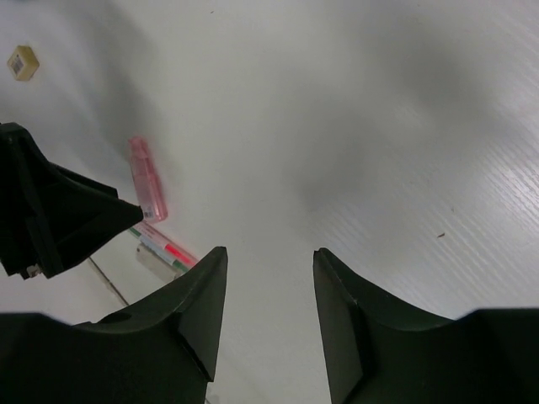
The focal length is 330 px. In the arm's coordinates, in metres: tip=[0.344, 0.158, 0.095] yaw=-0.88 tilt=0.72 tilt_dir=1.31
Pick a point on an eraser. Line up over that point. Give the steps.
Eraser: pixel (23, 63)
Where the gripper would land: (339, 197)
Offset right in the image: about -0.344 m
Offset up in the image: about 0.110 m
Image right, in the arm's axes = (cos(yaw), sin(yaw)) = (cos(-0.88), sin(-0.88)) = (0.637, -0.771)
Image up, in the arm's axes = (-sin(yaw), cos(yaw)) = (0.771, 0.637)
Move = offset right * image right + offset up * image up = -0.344 * (0.637, -0.771) + 0.110 * (0.771, 0.637) = (-0.134, 0.335) m
Goal = tip + move = (0.344, 0.158) + (-0.134, 0.335) = (0.210, 0.493) m
Distance to move = sqrt((-0.134)^2 + 0.335^2) = 0.361 m
Lined up before moving (within 0.02 m)? 0.361 >= 0.02, so no
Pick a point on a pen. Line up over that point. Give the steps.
Pen: pixel (164, 248)
Where the gripper would land: (339, 197)
Offset right in the image: about -0.177 m
Offset up in the image: about -0.074 m
Image right, in the arm's axes = (cos(yaw), sin(yaw)) = (cos(-0.88), sin(-0.88)) = (0.637, -0.771)
Image up, in the arm's axes = (-sin(yaw), cos(yaw)) = (0.771, 0.637)
Move = offset right * image right + offset up * image up = -0.177 * (0.637, -0.771) + (-0.074) * (0.771, 0.637) = (-0.170, 0.089) m
Goal = tip + move = (0.344, 0.158) + (-0.170, 0.089) = (0.174, 0.247) m
Distance to move = sqrt((-0.170)^2 + 0.089^2) = 0.192 m
Lined up before moving (within 0.02 m)? 0.192 >= 0.02, so no
